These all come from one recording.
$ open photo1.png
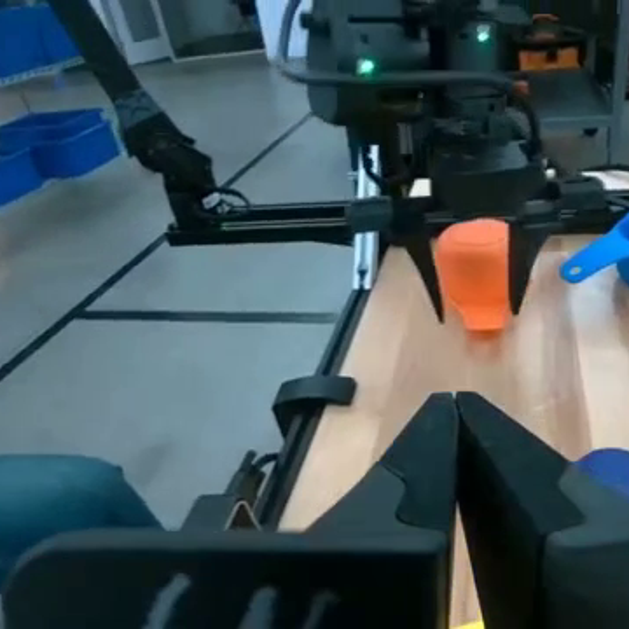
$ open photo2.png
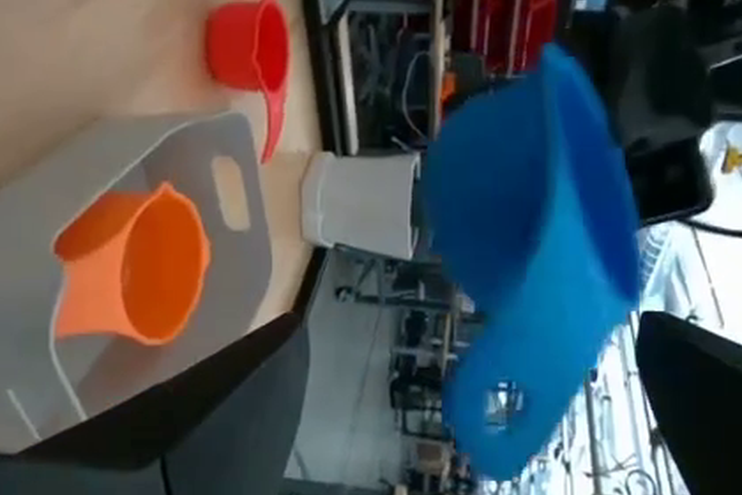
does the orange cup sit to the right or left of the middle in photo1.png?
right
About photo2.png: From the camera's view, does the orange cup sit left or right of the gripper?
left
